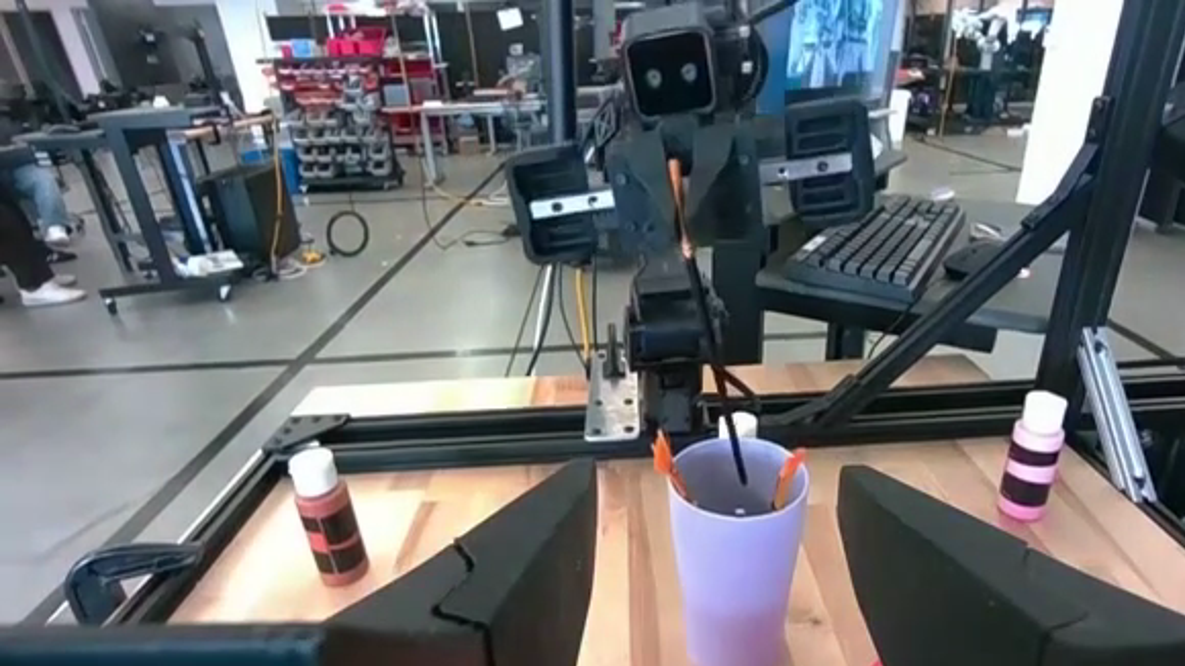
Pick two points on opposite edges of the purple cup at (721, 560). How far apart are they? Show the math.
Real span ≈ 6.5 cm
Opposite edges: (677, 560), (795, 560)
Span in the image = 795 - 677 = 118 px
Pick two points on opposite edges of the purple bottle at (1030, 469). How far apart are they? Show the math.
Real span ≈ 10.2 cm
Opposite edges: (1019, 520), (1048, 392)
Span in the image = √((1048 - 1019)² + (520 - 392)²) = 131 px
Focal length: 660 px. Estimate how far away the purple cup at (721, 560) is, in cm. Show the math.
Depth = focal length × real span / span in the image = 660 × 6.5 / 118 = 36.4 cm
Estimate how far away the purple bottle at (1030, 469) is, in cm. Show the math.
Depth = focal length × real span / span in the image = 660 × 10.2 / 131 = 51.4 cm
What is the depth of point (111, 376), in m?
2.775
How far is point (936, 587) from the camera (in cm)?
7.6
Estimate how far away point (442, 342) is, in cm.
297.0
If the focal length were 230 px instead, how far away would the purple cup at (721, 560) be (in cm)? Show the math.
Depth = focal length × real span / span in the image = 230 × 6.5 / 118 = 12.7 cm
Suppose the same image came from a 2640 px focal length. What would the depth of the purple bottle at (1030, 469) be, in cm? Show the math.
Depth = focal length × real span / span in the image = 2640 × 10.2 / 131 = 205.6 cm
